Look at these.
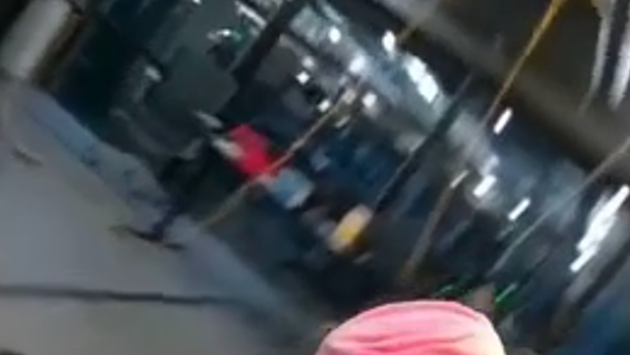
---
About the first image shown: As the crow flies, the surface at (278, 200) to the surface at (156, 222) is 3 ft.
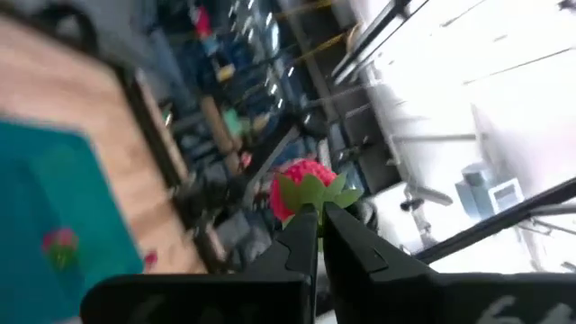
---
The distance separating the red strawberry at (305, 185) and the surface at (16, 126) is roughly 1 ft.
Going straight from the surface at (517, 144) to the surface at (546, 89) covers 2 ft.
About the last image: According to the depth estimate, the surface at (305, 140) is 3 ft from the camera.
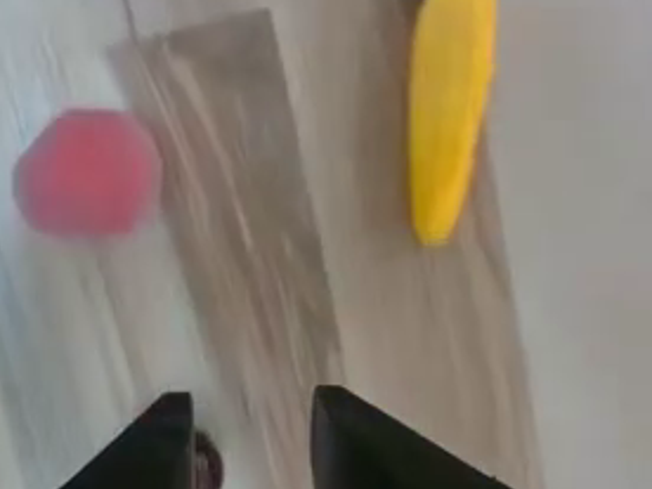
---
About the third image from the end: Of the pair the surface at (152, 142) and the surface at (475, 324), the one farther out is the surface at (152, 142).
